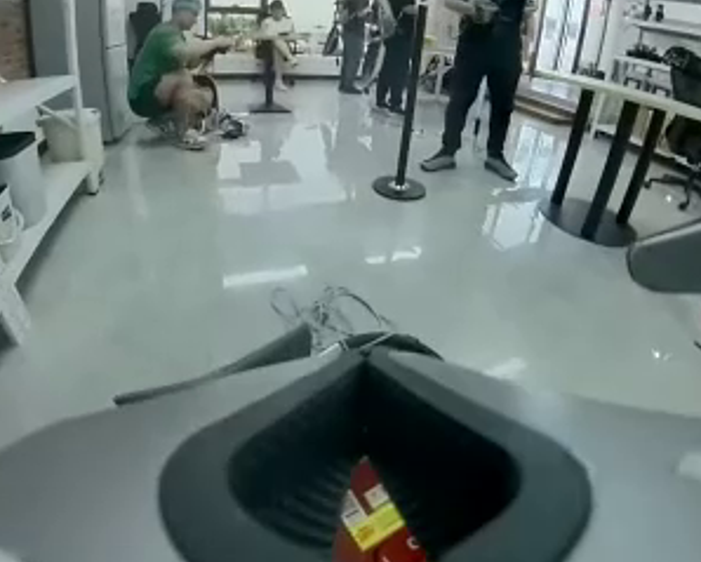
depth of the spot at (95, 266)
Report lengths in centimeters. 113.9 centimeters.
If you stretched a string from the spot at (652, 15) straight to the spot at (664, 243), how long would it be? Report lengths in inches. 179.5 inches.
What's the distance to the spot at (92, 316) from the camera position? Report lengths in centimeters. 97.1 centimeters.
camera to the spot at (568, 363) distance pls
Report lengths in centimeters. 96.3 centimeters.
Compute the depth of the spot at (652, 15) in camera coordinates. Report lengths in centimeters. 229.1 centimeters.
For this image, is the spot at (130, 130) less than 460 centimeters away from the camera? Yep.
